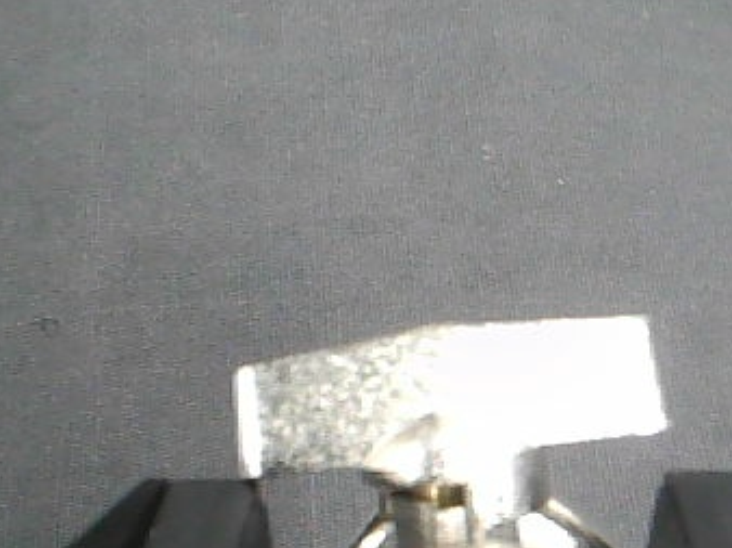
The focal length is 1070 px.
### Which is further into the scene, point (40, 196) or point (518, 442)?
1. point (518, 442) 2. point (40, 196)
2

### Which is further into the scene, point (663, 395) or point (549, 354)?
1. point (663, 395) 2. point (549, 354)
1

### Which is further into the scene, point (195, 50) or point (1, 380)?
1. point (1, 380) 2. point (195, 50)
2

